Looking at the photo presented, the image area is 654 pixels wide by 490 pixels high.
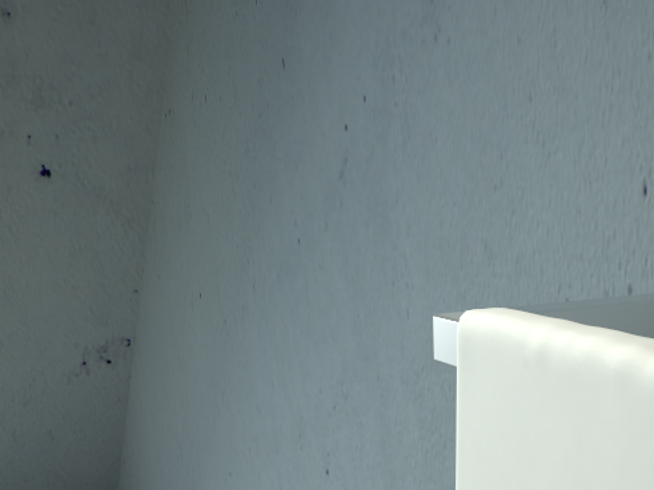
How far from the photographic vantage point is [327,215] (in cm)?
142

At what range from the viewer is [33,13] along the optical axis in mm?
1913

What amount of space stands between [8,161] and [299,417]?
804 millimetres

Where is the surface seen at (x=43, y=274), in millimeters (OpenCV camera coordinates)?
(-531, 58, 2260)

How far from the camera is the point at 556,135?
953 millimetres

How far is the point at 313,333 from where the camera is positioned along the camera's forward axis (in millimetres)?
1492

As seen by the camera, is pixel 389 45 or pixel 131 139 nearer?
pixel 389 45

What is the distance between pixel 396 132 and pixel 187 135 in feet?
2.62

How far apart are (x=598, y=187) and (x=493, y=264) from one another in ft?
0.59

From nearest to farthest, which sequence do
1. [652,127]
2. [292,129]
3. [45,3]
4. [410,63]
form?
1. [652,127]
2. [410,63]
3. [292,129]
4. [45,3]

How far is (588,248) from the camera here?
3.01 feet

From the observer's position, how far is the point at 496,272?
1054 mm

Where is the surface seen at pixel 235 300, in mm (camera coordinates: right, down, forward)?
(-138, 84, 1792)

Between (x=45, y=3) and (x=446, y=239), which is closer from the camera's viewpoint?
(x=446, y=239)

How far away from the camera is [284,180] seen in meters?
1.55

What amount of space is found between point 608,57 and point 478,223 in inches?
9.5

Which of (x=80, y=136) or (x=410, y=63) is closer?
(x=410, y=63)

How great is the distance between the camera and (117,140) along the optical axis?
212 cm

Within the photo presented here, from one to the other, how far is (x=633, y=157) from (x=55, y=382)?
1812 millimetres

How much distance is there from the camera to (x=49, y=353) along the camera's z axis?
2.40m

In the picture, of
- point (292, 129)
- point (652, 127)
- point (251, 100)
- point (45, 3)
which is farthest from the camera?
point (45, 3)

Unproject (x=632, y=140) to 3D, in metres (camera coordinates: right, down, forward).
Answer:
(0.22, -0.08, 0.86)

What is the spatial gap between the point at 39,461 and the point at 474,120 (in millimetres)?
1801
